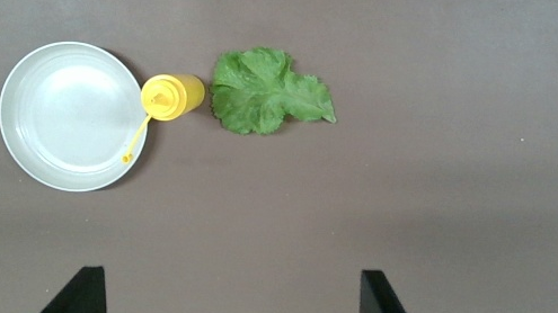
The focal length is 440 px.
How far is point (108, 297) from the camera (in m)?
0.624
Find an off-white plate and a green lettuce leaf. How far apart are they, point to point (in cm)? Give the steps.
Off-white plate: at (71, 108), depth ~ 58.5 cm
Green lettuce leaf: at (256, 90), depth ~ 56.0 cm
Difference across the image ~ 25.0 cm
Depth difference = 58.5 - 56.0 = 2.5 cm
Straight-line distance = sqrt(difference across the image**2 + depth difference**2) = sqrt(25.0**2 + 2.5**2) = 25.1 cm
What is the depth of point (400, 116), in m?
0.575
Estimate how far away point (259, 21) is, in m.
0.569
